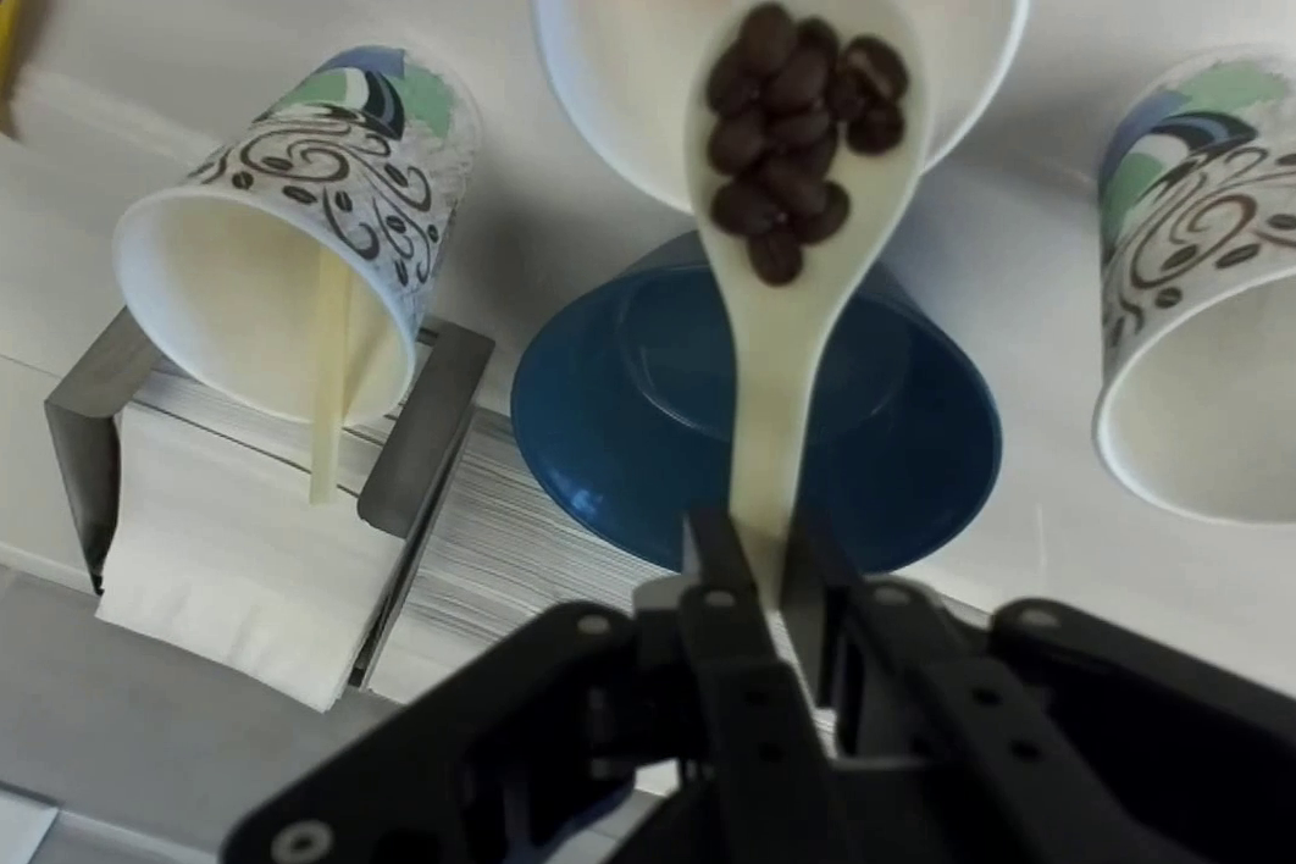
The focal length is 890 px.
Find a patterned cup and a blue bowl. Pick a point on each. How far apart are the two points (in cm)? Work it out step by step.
Patterned cup: at (1235, 175), depth ≈ 21.0 cm
Blue bowl: at (622, 388), depth ≈ 38.9 cm
Difference in the image plane ≈ 14.4 cm
Depth difference = 38.9 - 21.0 = 17.9 cm
Total distance = sqrt(difference in the image plane^2 + depth difference^2) = sqrt(14.4^2 + 17.9^2) = 23.0 cm
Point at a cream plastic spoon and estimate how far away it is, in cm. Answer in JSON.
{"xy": [780, 315], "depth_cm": 15.8}
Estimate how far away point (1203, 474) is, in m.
0.24
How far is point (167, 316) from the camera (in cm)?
26.9
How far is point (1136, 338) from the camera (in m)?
0.20
